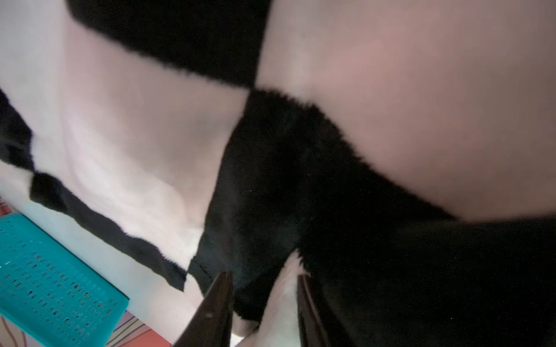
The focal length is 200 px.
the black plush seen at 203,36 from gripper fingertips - 10 cm.
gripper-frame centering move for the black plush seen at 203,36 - Left 2 cm and up 10 cm.
